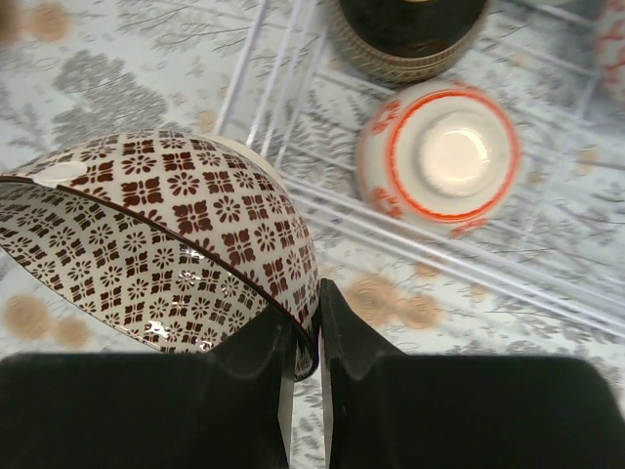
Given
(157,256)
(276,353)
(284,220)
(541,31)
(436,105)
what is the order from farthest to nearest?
(541,31) > (436,105) > (157,256) > (284,220) > (276,353)

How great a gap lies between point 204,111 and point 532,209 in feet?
0.878

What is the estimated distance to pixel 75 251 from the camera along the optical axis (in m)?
0.155

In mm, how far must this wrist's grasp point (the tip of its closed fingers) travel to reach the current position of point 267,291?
56

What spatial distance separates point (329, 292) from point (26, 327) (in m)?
0.322

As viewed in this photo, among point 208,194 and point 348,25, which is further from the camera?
point 348,25

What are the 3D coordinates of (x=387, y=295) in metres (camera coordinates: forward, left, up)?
(0.310, -0.060, -0.046)

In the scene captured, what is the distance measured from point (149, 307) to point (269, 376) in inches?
4.96

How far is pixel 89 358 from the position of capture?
3.5 centimetres

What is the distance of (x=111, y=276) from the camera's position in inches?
6.60

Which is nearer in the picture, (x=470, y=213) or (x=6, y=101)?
(x=470, y=213)

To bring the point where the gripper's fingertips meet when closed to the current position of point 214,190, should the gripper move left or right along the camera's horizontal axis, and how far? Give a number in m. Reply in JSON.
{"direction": "left", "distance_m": 0.025}

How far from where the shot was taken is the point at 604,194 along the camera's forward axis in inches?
11.65

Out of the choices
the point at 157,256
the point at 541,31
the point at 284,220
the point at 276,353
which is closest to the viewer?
the point at 276,353

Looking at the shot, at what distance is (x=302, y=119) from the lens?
296 millimetres

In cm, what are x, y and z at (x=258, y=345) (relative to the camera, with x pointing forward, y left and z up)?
(8.4, 1.2, -2.3)

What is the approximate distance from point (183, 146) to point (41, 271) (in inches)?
3.35

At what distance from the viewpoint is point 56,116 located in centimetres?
30.1

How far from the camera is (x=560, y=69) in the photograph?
0.937 ft

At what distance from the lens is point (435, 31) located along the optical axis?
0.225 m

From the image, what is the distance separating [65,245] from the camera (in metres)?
0.151

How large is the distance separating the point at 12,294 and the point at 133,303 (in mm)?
225

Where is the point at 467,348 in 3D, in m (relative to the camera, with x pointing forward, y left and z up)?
(0.314, -0.127, -0.090)

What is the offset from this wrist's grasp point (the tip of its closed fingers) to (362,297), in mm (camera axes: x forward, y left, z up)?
(162, -42, -28)

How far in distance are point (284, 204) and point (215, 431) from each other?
3.29 inches

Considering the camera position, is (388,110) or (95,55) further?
(95,55)

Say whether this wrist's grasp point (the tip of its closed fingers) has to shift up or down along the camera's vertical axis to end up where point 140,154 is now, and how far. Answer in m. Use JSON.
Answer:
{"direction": "up", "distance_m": 0.042}
